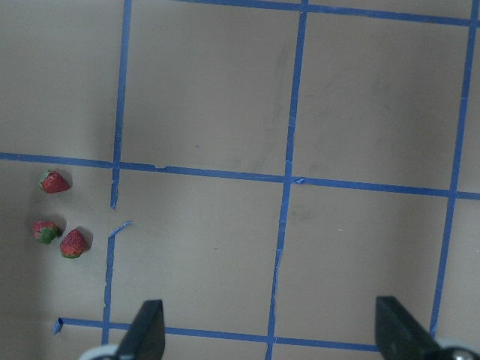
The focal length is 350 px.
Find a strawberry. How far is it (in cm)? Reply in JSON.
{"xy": [52, 183], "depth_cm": 46.8}
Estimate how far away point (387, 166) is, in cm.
49.2
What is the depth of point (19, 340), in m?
0.52
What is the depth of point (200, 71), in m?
0.48
